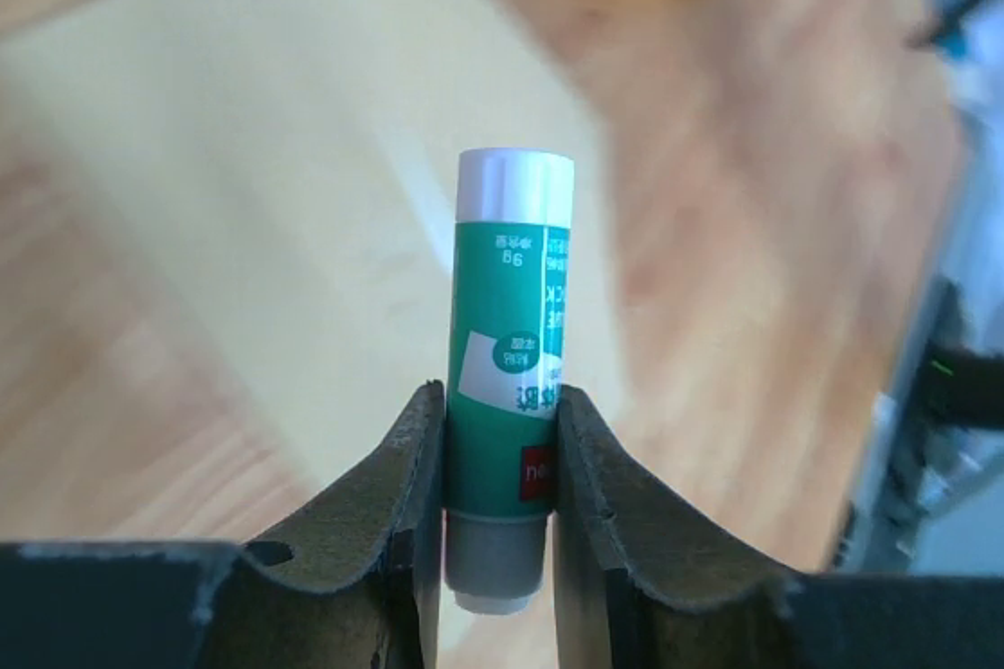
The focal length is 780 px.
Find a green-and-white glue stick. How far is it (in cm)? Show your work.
Location: (515, 180)
Edges: (491, 614), (517, 149)
Size in the image = sqrt((517 - 491)^2 + (614 - 149)^2) = 466 px
Real size: about 7.5 cm
Distance from the camera = focal length * real size / size in the image = 780 * 7.5 / 466 = 12.6 cm
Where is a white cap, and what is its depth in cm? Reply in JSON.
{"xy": [493, 549], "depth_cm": 12.5}
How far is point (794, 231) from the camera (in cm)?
45.5
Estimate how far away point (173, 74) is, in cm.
19.8
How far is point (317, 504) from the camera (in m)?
0.089
